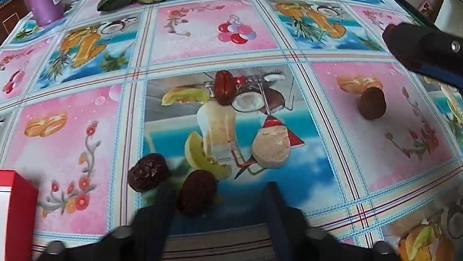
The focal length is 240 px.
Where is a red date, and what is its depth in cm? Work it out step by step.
Pixel: (224, 88)
Opposite edges: (213, 86), (236, 89)
Size in pixels = √((236 − 213)² + (89 − 86)²) = 23 px
Real size ≈ 1.7 cm
Depth = focal length × real size / size in pixels = 240 × 1.7 / 23 = 17.7 cm
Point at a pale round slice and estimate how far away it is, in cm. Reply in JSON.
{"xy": [270, 145], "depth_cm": 13.7}
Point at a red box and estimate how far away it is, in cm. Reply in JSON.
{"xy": [24, 210], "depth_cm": 11.0}
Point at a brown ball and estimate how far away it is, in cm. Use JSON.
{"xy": [372, 104], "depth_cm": 15.0}
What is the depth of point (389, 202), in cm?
12.1
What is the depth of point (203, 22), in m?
0.25
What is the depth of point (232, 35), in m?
0.23
